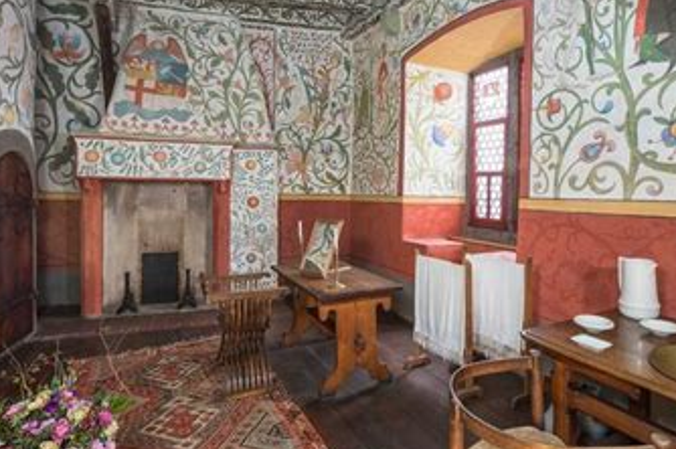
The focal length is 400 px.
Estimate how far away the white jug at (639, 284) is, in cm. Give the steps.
Endpoints: (639, 257), (639, 320)
Physical size ≈ 32.6 cm
Size in the image = 320 - 257 = 63 px
Distance from the camera = focal length * physical size / size in the image = 400 * 32.6 / 63 = 207.0 cm
